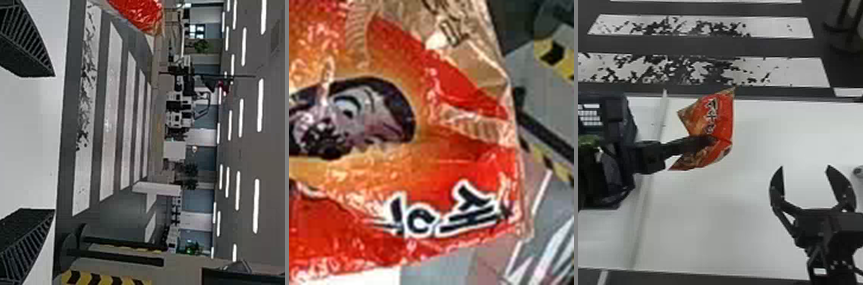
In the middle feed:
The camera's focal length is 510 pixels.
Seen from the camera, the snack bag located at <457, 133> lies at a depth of 25 cm.
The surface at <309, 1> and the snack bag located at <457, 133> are 9 cm apart.
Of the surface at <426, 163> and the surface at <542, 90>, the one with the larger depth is the surface at <542, 90>.
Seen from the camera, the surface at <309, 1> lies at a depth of 23 cm.
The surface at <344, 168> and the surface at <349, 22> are 7 cm apart.
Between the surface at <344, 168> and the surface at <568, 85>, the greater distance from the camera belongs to the surface at <568, 85>.
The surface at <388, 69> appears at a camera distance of 24 cm.
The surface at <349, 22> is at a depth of 23 cm.
